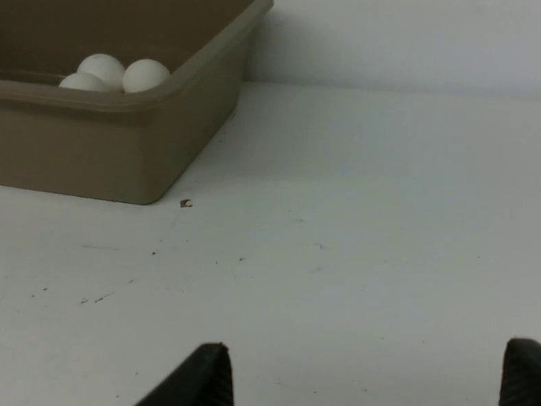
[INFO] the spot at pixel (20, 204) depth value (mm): 445
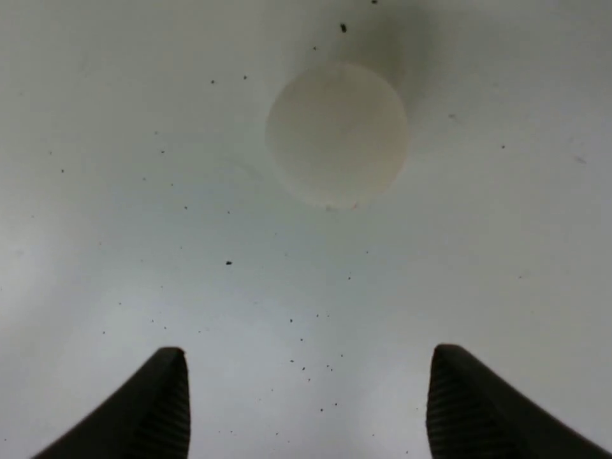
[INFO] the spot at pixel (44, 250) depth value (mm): 210
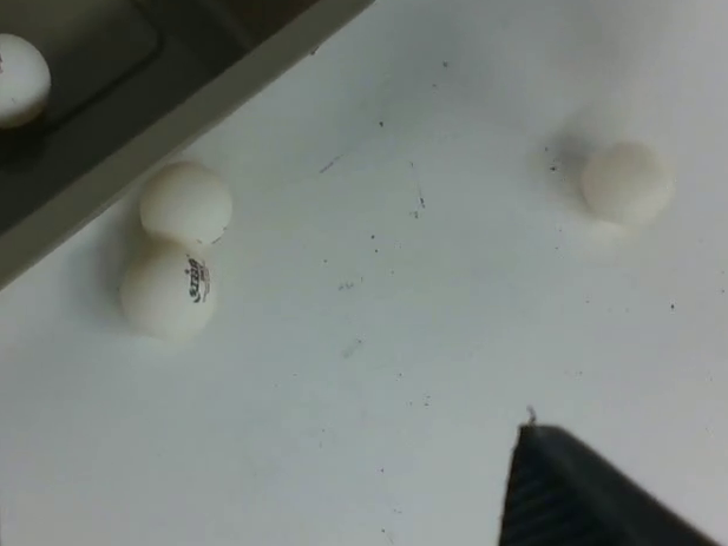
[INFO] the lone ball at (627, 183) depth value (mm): 547
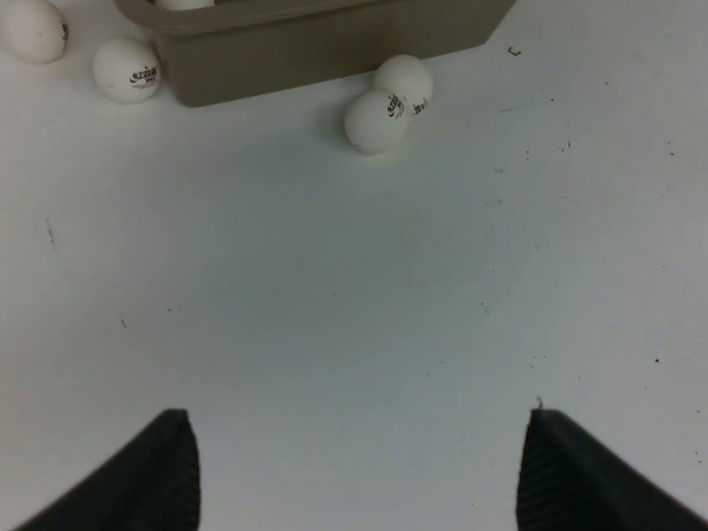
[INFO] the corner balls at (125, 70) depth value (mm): 428
